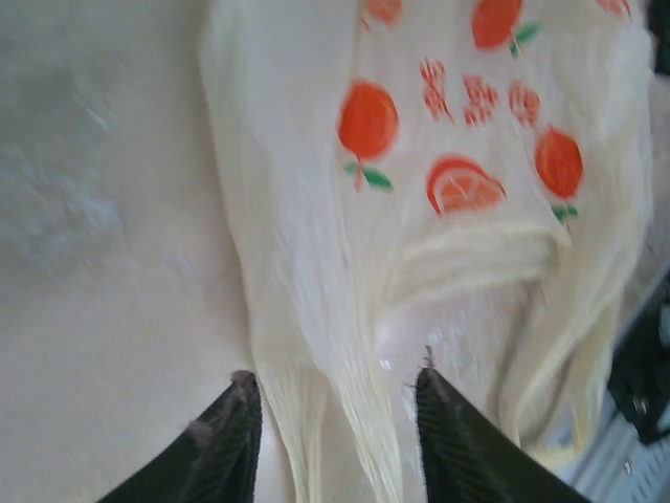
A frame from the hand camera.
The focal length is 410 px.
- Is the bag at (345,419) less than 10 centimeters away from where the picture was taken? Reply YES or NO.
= NO
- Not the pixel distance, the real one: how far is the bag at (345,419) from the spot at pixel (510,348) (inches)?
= 5.8
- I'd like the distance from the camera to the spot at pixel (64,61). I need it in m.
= 0.186
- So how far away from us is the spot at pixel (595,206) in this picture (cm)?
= 31.3
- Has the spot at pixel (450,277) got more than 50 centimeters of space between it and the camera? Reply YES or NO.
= NO
